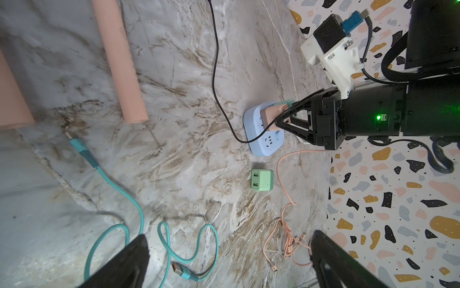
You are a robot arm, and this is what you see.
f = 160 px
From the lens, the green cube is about 0.322m away.
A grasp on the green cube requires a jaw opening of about 0.051m.
